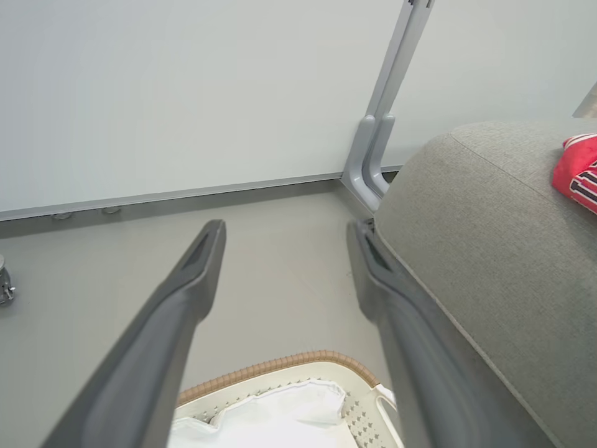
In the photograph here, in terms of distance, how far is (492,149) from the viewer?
1.448 ft

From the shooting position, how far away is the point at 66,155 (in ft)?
1.535

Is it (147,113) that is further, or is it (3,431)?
(147,113)

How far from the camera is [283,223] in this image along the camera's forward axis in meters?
0.727

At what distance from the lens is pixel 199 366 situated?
1.493 ft

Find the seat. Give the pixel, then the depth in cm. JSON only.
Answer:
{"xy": [501, 248], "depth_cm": 40.1}

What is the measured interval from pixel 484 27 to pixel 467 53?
0.061 m

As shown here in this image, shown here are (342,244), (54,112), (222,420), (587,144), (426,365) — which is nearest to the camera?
(426,365)

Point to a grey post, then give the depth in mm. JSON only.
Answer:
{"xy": [375, 149], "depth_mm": 796}

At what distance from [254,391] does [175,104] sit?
45.0cm

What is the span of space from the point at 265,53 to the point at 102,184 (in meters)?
0.376

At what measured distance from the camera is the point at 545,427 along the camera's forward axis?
15.18 inches

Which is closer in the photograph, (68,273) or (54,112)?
(54,112)

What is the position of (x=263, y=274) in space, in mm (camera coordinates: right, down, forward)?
(-68, 99, 608)

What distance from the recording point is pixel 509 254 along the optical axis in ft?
1.294

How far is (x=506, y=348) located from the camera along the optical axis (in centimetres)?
41.2

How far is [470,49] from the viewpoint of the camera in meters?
0.721

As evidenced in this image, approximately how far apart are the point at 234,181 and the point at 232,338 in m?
0.330

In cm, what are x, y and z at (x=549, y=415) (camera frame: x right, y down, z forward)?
(30.6, 23.4, 37.9)
